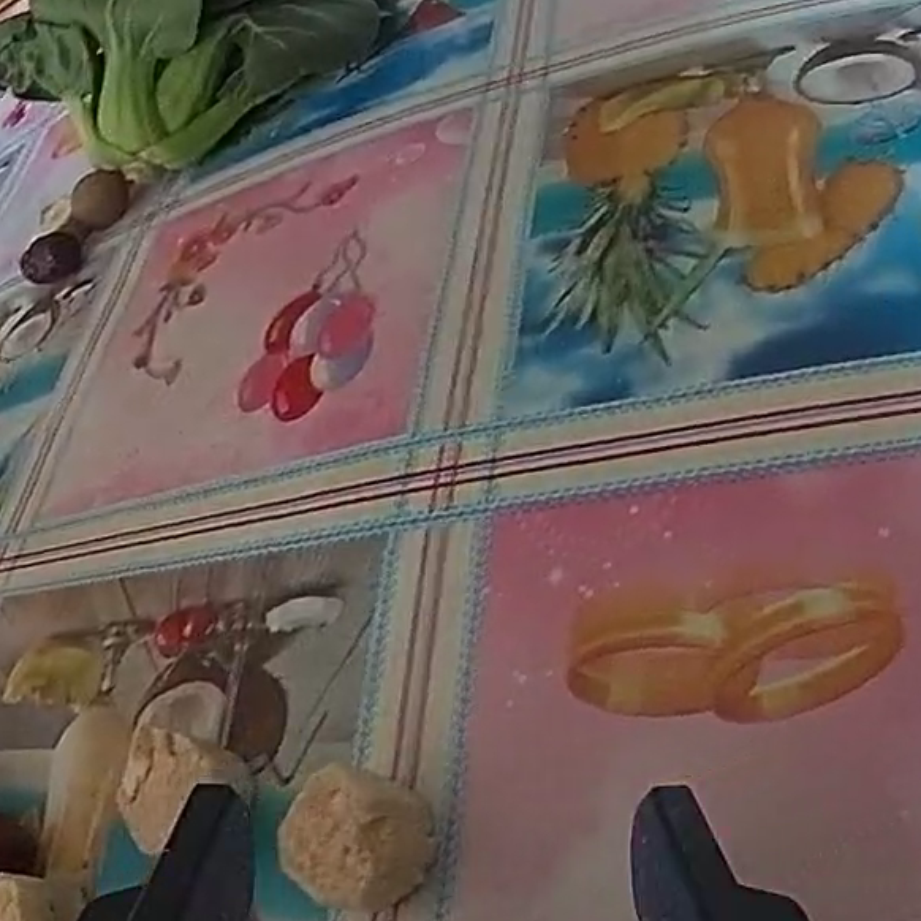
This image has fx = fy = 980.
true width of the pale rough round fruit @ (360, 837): 23 mm
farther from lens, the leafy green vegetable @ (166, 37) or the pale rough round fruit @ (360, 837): The leafy green vegetable
